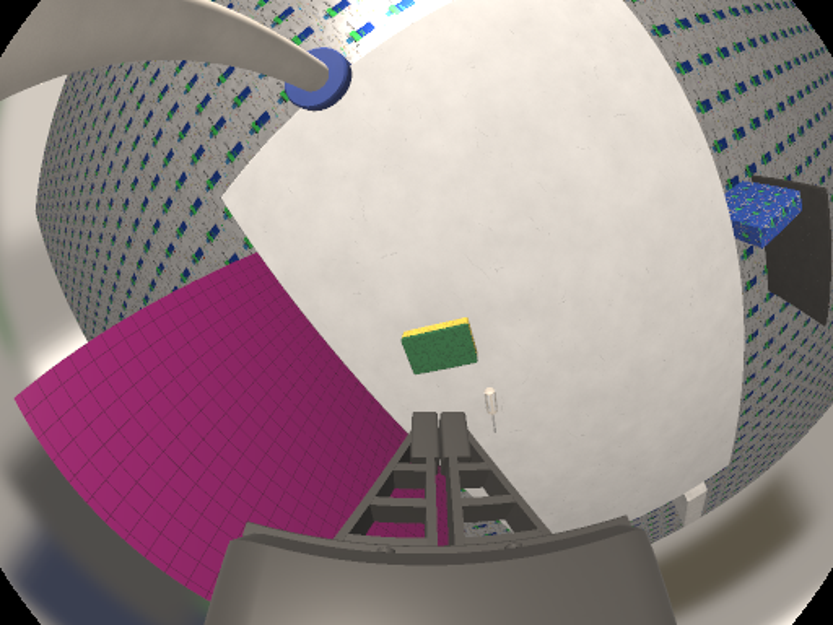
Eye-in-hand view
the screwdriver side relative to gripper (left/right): right
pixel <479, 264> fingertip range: 28.2 centimetres
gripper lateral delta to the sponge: right 1.9 centimetres
